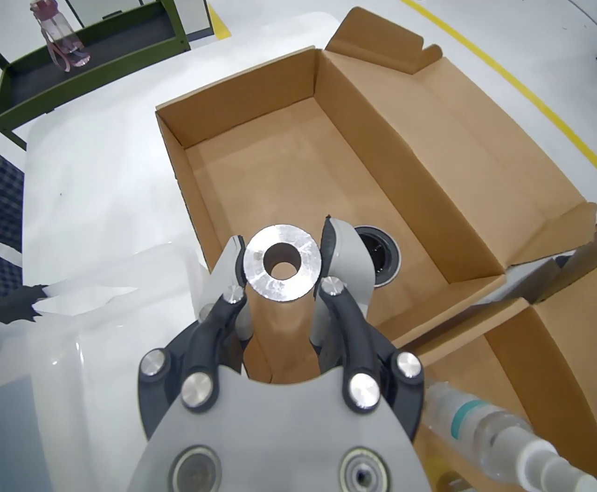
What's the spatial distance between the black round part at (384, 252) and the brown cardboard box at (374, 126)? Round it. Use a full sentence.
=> The 3D distance between the black round part at (384, 252) and the brown cardboard box at (374, 126) comes to 6 inches.
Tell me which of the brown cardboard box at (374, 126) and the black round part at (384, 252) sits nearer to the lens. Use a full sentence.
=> Looking at the brown cardboard box at (374, 126) and the black round part at (384, 252), what sits nearer the lens is the black round part.
